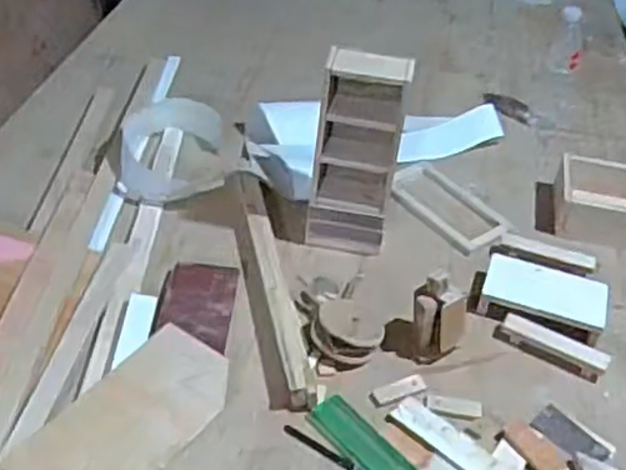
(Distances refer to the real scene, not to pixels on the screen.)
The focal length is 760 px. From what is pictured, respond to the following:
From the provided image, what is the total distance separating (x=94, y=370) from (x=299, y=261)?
0.344m

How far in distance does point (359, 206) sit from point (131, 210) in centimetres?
34.1

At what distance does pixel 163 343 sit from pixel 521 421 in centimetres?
44.0

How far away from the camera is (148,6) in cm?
168.3

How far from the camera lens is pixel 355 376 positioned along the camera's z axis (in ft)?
3.094

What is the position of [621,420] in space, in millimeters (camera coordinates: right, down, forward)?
(386, 232, 939)

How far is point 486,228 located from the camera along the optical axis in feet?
3.957

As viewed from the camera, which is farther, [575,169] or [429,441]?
[575,169]

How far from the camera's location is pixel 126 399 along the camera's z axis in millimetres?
861

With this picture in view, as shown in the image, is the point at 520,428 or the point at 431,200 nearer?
the point at 520,428

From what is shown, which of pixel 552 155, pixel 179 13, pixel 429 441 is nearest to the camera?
pixel 429 441

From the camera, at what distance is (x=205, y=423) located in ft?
2.826

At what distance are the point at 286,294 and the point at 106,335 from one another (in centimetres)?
23.0

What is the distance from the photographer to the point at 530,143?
1423 mm

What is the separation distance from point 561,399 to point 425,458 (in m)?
0.211

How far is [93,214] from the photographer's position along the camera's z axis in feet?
3.678

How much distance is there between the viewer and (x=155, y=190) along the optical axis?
119.3cm

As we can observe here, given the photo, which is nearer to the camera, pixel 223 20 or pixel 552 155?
pixel 552 155

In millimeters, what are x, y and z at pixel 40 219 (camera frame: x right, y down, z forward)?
(-382, -22, 1092)

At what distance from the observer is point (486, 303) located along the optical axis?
3.429 ft

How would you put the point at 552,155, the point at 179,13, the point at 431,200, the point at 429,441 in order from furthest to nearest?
the point at 179,13 → the point at 552,155 → the point at 431,200 → the point at 429,441

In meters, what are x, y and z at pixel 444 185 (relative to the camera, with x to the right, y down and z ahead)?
(0.224, -0.084, 1.294)

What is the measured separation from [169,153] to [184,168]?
0.040 m
